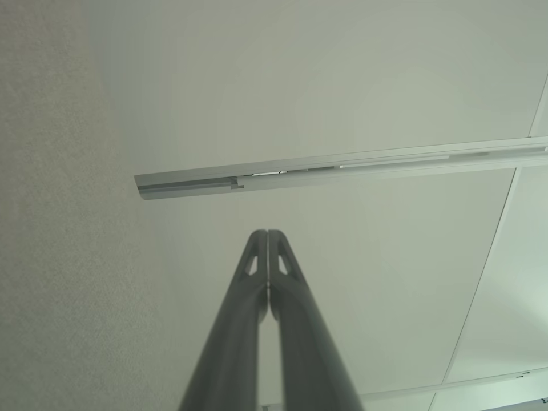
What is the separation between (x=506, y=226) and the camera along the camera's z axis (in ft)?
2.796

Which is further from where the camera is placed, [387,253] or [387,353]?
[387,353]

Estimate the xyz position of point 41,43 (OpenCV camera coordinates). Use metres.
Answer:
(-0.192, -0.135, 0.225)

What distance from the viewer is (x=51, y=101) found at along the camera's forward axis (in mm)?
229

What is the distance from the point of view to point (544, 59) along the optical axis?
0.650m

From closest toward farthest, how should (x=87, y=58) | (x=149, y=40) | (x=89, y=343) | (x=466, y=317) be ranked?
(x=89, y=343)
(x=87, y=58)
(x=149, y=40)
(x=466, y=317)

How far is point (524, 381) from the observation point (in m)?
1.208

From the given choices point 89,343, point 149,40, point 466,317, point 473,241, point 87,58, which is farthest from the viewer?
point 466,317

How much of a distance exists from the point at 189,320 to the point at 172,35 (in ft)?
2.602

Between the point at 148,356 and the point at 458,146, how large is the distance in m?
0.815

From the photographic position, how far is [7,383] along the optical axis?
0.150 meters

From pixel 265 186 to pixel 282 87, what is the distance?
0.781 ft

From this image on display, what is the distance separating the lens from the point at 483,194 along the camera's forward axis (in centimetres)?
79.8

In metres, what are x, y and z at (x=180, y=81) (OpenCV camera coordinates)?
(-0.197, -0.261, 0.596)

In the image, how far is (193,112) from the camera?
0.627 meters

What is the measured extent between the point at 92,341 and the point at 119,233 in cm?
12.0

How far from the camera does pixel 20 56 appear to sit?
0.654 feet

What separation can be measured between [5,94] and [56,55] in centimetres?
8.9

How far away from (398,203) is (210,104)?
557 millimetres

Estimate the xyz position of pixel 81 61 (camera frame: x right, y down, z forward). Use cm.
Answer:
(-20.1, -15.0, 28.8)

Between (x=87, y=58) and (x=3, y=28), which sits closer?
(x=3, y=28)

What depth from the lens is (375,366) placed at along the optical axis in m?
1.076

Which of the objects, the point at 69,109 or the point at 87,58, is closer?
the point at 69,109
